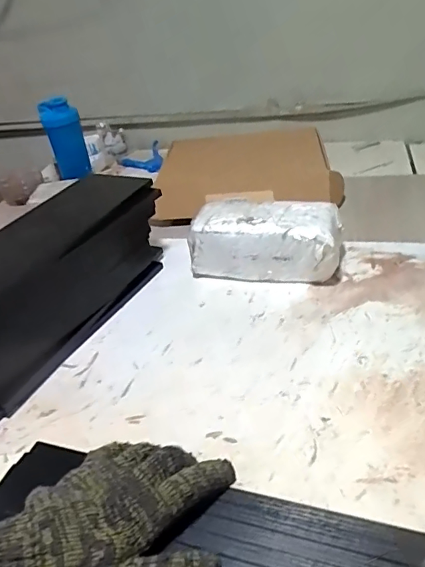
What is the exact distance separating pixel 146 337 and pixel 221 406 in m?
0.194

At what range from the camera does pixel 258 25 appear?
40.37 inches

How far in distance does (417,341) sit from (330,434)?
0.673 ft

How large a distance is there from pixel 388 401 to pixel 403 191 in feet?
1.950

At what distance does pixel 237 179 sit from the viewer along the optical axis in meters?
0.975

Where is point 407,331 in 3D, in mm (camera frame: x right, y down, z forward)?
(278, 68, 683)

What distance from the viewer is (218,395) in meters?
0.625

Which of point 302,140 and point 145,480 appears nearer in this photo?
point 145,480

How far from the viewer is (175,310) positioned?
31.19 inches

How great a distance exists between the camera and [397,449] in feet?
1.728

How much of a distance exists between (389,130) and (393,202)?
0.367 m

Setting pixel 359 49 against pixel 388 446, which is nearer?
pixel 388 446

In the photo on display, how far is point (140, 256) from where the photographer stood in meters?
0.868

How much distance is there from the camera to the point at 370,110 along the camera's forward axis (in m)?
1.298

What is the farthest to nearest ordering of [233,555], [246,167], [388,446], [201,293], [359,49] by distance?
1. [359,49]
2. [246,167]
3. [201,293]
4. [388,446]
5. [233,555]

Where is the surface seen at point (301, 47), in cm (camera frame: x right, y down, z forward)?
(20.4, -54.1, 109.6)

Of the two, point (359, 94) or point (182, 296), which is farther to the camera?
point (359, 94)

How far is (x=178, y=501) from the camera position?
32.9cm

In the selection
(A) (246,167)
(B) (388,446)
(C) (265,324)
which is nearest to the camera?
(B) (388,446)

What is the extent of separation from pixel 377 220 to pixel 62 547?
2.829 feet

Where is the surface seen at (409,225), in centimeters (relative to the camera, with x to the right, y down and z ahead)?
(38.6, -11.3, 93.8)

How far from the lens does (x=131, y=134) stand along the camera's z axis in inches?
58.71

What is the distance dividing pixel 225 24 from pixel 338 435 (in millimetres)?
873
